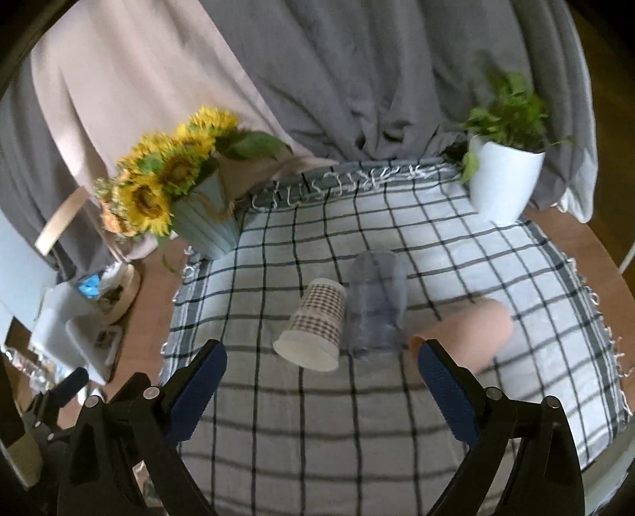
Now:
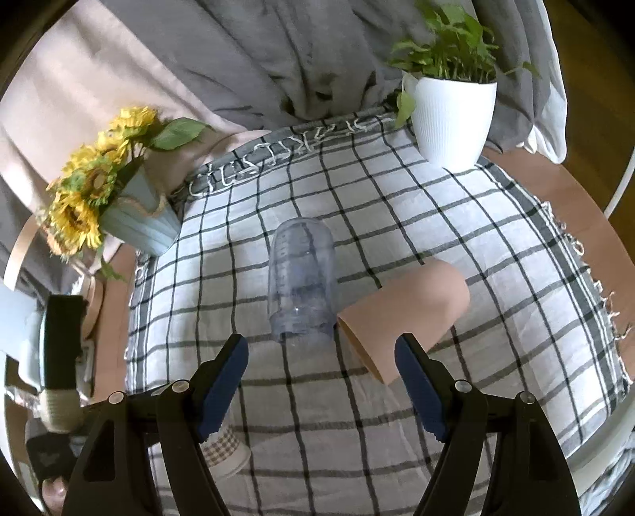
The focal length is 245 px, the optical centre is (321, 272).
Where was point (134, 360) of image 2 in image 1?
[175, 356]
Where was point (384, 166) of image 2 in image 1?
[441, 213]
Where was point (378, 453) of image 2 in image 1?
[427, 459]
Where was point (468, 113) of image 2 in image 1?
[519, 177]
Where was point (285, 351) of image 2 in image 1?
[352, 365]
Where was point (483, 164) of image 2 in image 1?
[523, 221]
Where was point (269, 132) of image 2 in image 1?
[337, 163]
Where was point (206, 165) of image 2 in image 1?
[274, 182]
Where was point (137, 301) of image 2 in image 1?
[184, 298]
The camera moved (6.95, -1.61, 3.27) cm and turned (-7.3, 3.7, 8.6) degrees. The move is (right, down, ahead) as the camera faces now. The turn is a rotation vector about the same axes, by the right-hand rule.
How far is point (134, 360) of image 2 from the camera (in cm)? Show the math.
In image 1: (175, 356)
Lens distortion: too large to triangulate
Estimated depth ≈ 29.6 cm
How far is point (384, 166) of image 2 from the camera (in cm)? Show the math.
In image 1: (441, 213)
Lens distortion: too large to triangulate
Estimated depth ≈ 35.7 cm
